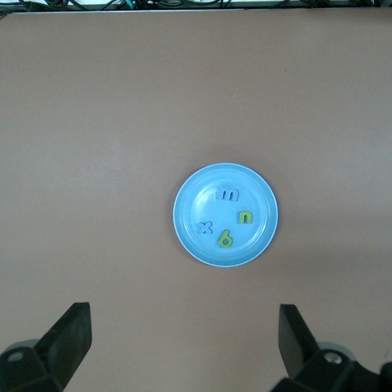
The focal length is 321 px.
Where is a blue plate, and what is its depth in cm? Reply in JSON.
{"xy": [226, 214], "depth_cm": 63.1}
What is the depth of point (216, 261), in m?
0.622
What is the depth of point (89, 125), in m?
0.637
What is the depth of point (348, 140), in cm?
63.0
